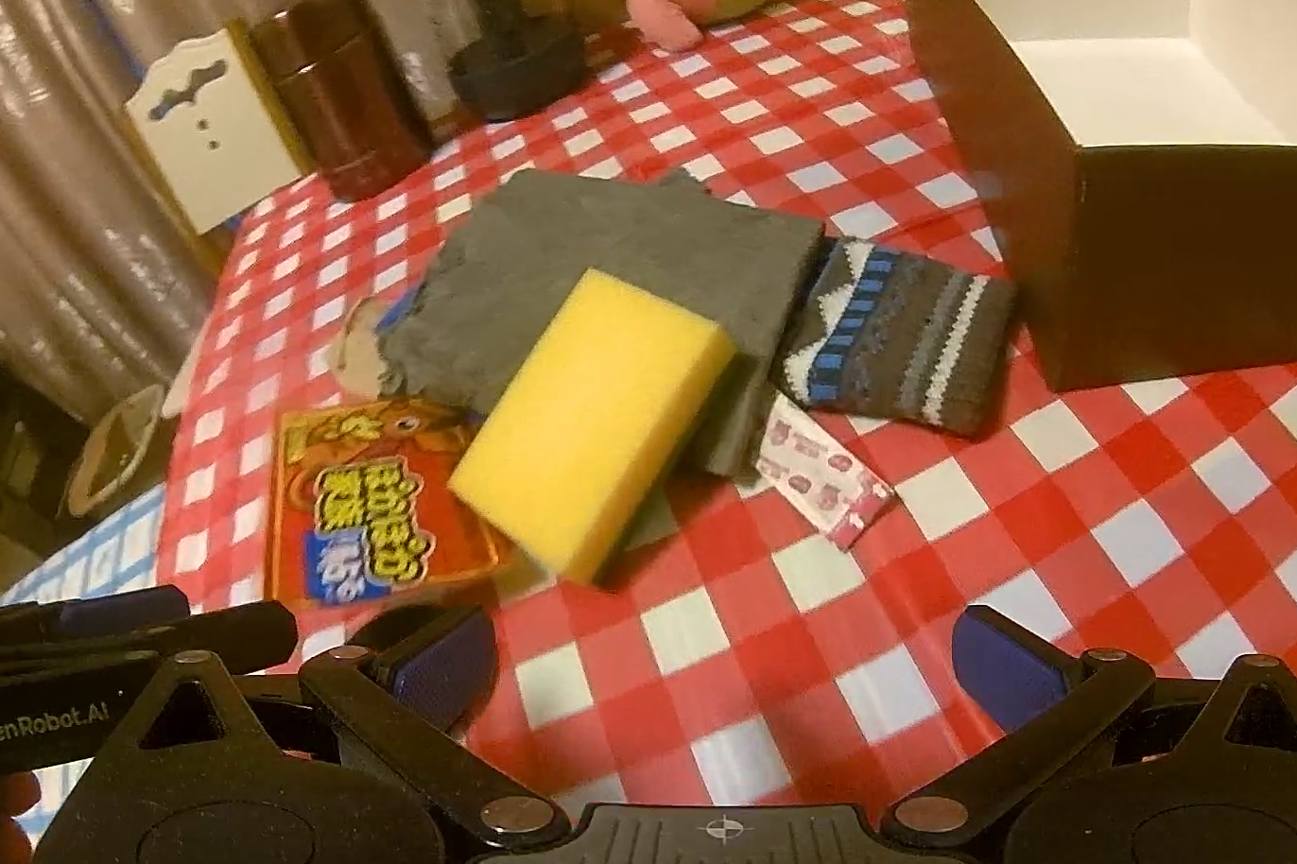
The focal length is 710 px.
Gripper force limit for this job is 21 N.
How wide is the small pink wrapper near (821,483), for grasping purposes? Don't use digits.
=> three centimetres
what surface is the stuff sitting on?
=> A table covered with a red and white checked cloth.
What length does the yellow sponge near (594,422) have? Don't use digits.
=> eleven centimetres
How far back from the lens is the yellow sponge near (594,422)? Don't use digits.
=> twenty-six centimetres
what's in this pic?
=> A gripper is held over a table with a yellow sponge, a folded grey cloth, a patterned knit item, an orange-red packet, a small pink and white wrapper and an open box on it.
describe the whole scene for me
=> Several items are grouped in the middle of a checked tablecloth, with a yellow sponge lying across a grey cloth and an orange-red packet. A knit piece with blue and white patterns and a pink and white wrapper are to the right, near a dark open box with a white interior. The black gripper's open jaws with blue pads are in the foreground, and a shiny curtain hangs at the back left.
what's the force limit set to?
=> 21 N
